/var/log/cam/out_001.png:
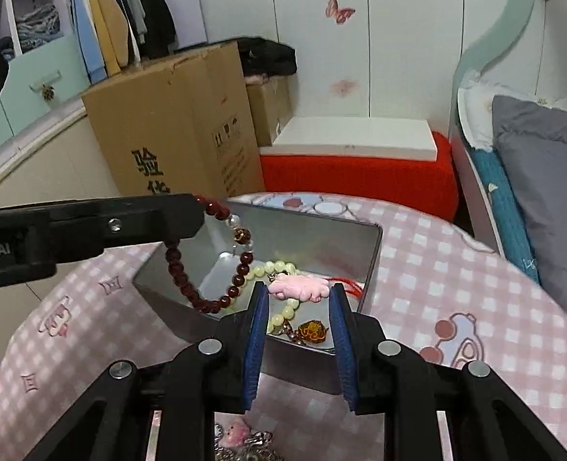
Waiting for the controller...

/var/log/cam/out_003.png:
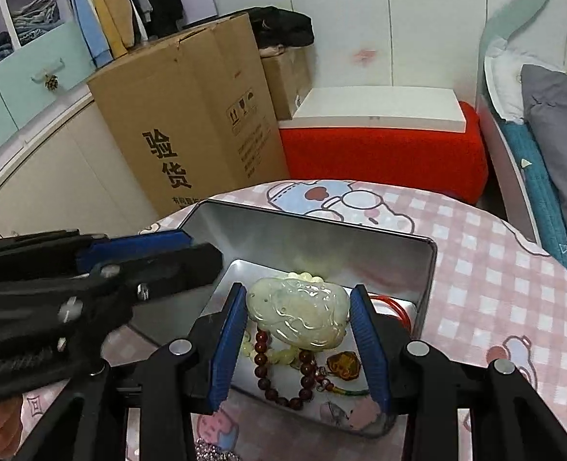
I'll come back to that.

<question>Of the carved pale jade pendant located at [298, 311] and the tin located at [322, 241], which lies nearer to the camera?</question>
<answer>carved pale jade pendant</answer>
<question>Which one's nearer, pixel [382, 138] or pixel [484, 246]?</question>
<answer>pixel [484, 246]</answer>
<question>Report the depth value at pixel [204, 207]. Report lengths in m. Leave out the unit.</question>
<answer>0.185</answer>
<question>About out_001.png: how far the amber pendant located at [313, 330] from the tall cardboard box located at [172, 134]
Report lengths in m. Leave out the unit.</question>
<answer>0.697</answer>
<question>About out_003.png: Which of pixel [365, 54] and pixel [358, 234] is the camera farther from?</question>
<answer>pixel [365, 54]</answer>
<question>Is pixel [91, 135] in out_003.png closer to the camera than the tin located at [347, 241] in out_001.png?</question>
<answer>nope</answer>
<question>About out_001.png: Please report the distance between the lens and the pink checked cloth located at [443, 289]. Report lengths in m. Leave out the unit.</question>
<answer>0.210</answer>
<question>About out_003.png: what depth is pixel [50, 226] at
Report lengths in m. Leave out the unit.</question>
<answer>0.702</answer>
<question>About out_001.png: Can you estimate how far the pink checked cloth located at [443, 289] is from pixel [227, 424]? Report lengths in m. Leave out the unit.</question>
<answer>0.187</answer>
